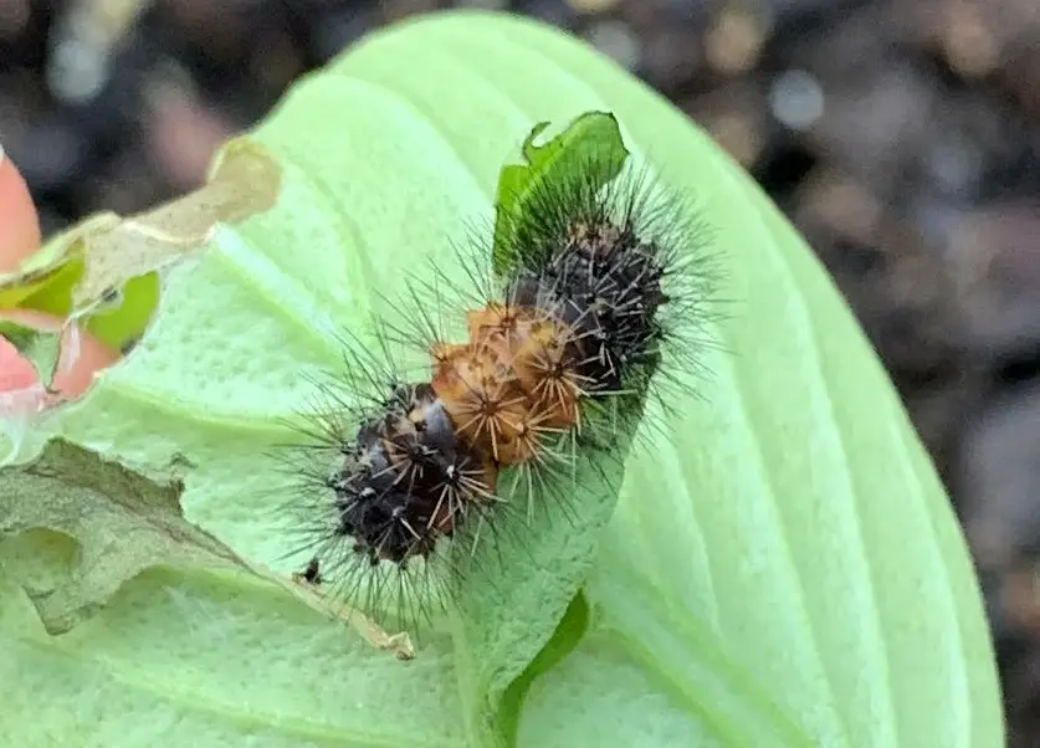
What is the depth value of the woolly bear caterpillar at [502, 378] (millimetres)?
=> 119 millimeters
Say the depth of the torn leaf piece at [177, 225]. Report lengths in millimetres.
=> 124 millimeters
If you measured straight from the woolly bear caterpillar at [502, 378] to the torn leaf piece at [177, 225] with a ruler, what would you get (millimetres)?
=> 22 millimeters
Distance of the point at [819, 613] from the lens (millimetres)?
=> 122 millimeters
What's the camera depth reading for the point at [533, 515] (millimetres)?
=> 114 millimeters
